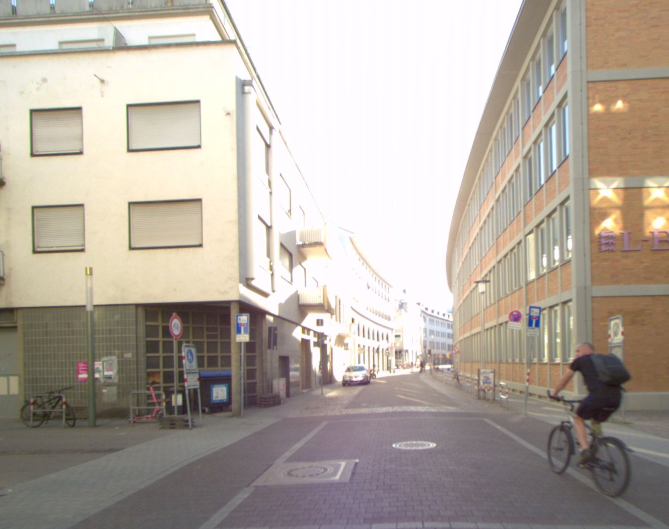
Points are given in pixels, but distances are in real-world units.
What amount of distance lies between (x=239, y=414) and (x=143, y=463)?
600cm

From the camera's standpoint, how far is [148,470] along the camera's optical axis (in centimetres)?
747

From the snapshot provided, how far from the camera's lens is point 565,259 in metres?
14.6

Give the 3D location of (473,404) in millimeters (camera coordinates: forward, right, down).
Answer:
(16754, 5463, 5421)

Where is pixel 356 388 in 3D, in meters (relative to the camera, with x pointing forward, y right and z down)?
(27.07, 1.41, 7.55)

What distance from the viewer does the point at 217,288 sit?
14.6 m

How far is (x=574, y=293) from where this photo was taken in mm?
13222

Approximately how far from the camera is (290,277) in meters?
21.9

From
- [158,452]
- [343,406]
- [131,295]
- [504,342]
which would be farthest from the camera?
[504,342]

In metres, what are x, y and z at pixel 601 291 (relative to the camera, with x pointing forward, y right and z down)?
(13.05, 7.95, 0.77)

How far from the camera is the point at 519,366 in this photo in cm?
1903

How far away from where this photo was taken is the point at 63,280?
1532 cm

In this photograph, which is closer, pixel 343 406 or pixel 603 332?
pixel 603 332

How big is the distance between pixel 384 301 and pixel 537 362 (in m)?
61.7

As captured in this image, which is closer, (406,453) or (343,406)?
(406,453)

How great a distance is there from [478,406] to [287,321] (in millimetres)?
9232

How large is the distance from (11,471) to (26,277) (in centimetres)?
924

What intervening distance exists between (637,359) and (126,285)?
15.8 m

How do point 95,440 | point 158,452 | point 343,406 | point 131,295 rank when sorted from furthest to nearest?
point 343,406 → point 131,295 → point 95,440 → point 158,452

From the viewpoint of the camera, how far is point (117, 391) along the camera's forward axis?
14.4 m

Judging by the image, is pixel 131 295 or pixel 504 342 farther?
pixel 504 342

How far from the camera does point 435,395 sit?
20980mm

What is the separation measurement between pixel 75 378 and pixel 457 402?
13796 millimetres
